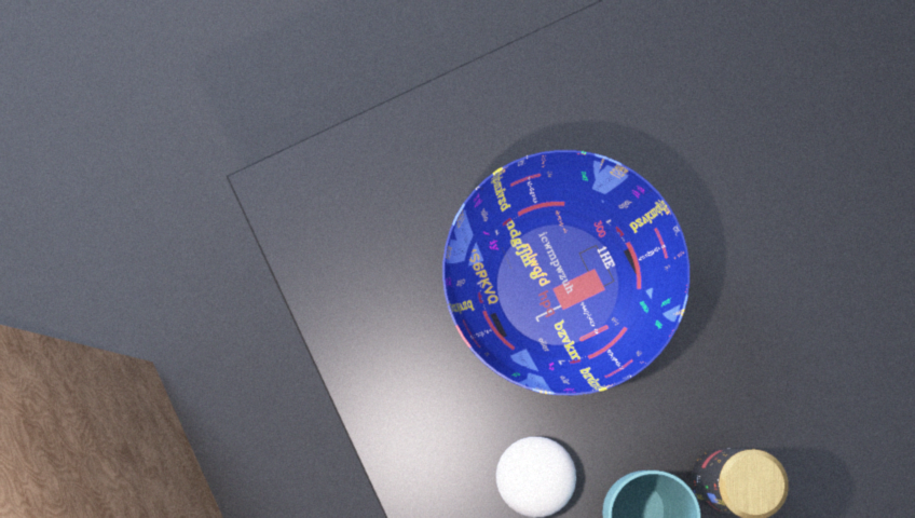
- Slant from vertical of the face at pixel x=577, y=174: 22°
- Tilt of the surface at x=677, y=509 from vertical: 8°
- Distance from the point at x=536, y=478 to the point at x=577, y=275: 189 millimetres
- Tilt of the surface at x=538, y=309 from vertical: 90°
